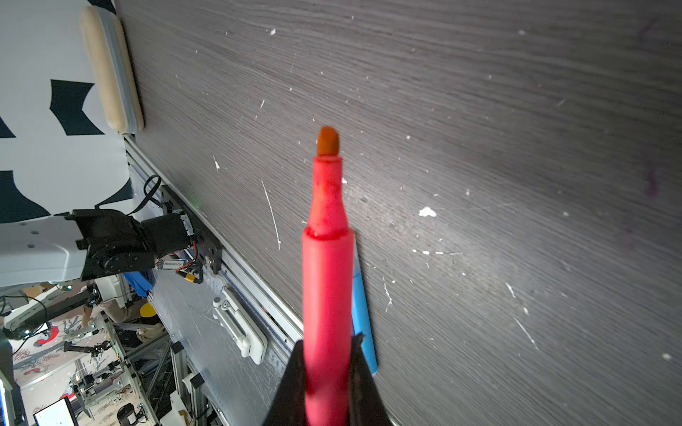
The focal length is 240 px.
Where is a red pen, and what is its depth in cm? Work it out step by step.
Position in the image: (328, 234)
Endpoints: (302, 276), (352, 276)
Apparent size = 352 - 302 = 50 px
Real size: about 1.3 cm
Distance = focal length * real size / apparent size = 240 * 1.3 / 50 = 6.2 cm
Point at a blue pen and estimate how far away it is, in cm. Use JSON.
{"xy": [361, 314], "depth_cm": 21.2}
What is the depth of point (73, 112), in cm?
47.7
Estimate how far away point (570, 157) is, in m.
0.116
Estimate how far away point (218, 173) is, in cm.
32.8
